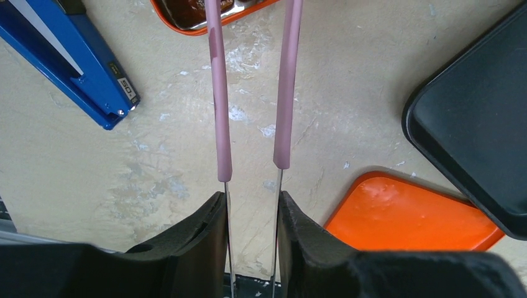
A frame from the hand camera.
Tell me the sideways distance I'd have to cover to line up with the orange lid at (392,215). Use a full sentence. Seen from the wrist camera, the orange lid at (392,215) is offset from the fingertips by 6.0in to the right.
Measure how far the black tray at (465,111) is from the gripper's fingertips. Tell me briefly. Distance from the fingertips to the black tray at (465,111): 8.5in.
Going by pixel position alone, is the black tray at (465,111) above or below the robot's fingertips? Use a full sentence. The black tray at (465,111) appears above the robot's fingertips in the picture.
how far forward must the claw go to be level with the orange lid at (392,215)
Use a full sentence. Along the gripper's pointing direction, the orange lid at (392,215) lies ahead of the fingertips by 2.8in.
